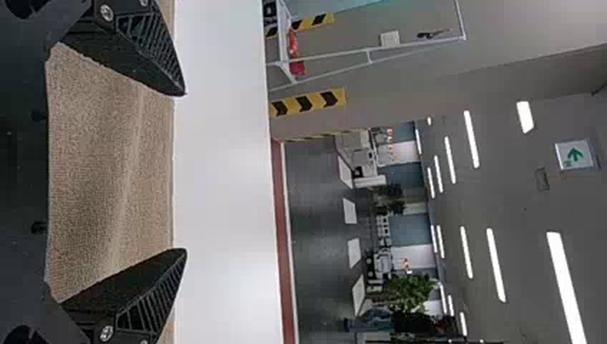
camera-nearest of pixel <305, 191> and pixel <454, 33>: Pixel <454, 33>.
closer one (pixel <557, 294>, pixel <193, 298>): Pixel <193, 298>.
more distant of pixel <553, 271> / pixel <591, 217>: Pixel <553, 271>.
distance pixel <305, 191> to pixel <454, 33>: 8.2 ft.
